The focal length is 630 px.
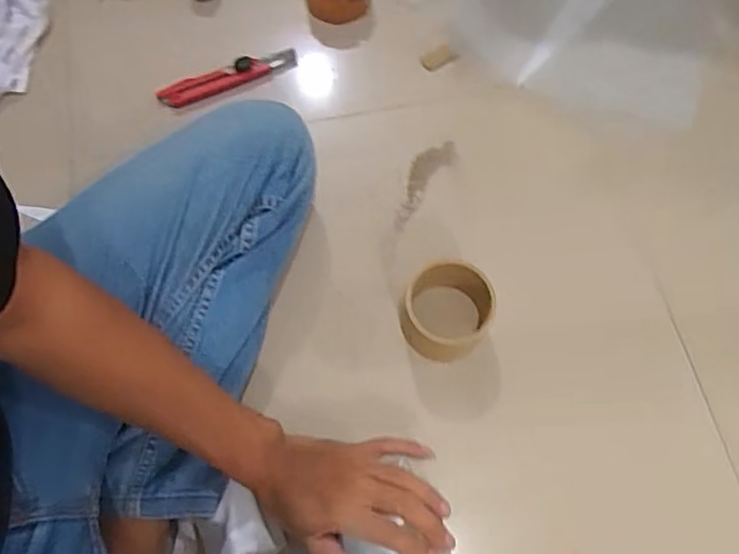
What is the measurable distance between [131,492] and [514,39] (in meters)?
0.66

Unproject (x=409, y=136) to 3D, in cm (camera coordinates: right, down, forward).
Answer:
(4.7, -16.2, 72.9)

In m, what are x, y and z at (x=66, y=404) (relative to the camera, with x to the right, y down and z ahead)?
(-0.238, 0.100, 0.498)

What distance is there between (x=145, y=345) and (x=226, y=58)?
436 millimetres

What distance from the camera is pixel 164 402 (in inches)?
19.11

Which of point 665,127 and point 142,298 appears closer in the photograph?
point 142,298

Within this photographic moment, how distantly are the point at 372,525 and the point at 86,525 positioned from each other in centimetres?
22.1

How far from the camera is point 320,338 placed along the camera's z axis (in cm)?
63.8

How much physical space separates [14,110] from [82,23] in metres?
0.14

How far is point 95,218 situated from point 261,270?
0.15 meters

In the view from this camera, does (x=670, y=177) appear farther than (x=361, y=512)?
Yes

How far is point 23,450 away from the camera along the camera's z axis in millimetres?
473

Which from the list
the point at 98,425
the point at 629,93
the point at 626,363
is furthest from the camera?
the point at 629,93

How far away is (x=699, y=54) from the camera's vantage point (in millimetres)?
767

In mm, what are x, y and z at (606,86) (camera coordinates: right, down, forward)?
(277, -223, 733)

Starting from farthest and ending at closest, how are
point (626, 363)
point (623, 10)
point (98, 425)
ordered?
point (623, 10) → point (626, 363) → point (98, 425)

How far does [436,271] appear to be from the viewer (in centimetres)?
61.3

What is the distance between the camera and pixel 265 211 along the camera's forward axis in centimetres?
57.6

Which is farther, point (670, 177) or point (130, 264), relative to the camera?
point (670, 177)

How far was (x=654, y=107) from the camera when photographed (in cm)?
70.9

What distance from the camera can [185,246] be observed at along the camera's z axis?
56.4cm

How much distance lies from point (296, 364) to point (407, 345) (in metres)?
0.11

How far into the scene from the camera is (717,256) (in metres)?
0.66
